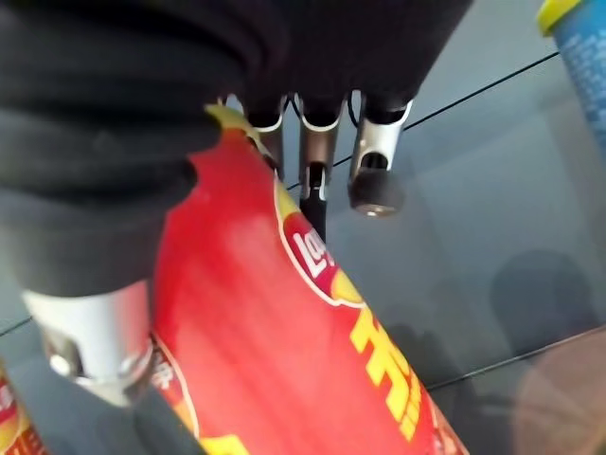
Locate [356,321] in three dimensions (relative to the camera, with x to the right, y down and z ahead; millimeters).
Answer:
(22, 26, 97)

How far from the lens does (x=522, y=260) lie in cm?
26.5

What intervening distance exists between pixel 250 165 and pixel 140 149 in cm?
4.5

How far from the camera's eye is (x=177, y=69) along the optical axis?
4.4cm

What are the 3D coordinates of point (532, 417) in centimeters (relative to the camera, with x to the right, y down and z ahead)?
(19.8, 14.2, 24.1)

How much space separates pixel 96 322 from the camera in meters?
0.062

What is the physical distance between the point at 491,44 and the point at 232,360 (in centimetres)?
29.6

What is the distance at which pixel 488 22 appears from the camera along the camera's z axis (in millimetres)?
229

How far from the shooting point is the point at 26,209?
4.4 centimetres

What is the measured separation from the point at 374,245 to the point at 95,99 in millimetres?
262

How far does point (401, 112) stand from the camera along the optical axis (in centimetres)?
10.9

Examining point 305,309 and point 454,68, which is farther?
point 454,68

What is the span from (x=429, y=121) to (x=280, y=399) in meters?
0.251

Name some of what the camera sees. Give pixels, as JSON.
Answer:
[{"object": "red can", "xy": [284, 333]}]

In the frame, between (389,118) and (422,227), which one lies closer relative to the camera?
(389,118)

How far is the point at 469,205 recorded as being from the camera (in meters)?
0.262

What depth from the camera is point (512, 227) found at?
0.856ft

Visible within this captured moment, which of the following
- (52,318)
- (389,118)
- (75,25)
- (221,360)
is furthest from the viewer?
(389,118)
